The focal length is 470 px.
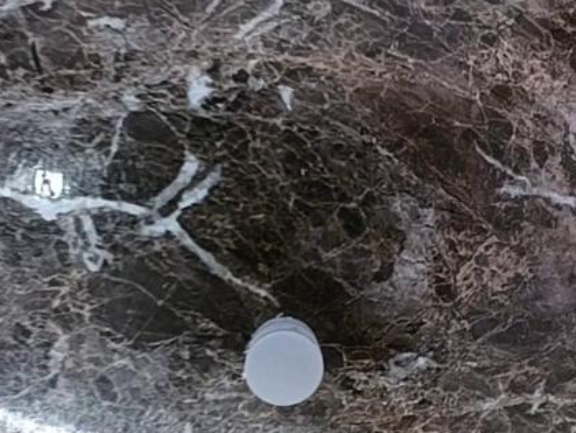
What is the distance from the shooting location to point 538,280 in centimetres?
15.6

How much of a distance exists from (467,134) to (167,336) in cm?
12.7

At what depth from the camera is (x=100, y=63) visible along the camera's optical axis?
158mm

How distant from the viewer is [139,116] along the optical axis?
0.515 feet

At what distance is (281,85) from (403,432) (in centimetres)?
12.9

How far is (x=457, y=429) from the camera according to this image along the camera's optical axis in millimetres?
153

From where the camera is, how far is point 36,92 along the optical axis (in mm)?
157

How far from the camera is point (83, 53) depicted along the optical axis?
0.158 metres

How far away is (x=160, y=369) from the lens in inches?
6.00

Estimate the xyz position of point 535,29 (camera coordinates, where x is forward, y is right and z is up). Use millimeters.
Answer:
(161, 101, 74)

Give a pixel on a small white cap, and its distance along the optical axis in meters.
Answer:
(284, 361), 0.132 meters

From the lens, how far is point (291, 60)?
159mm

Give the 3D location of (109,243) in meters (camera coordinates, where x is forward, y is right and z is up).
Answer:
(0.155, -0.062, -0.010)

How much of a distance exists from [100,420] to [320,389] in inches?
3.19

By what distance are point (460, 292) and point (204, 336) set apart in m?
0.090
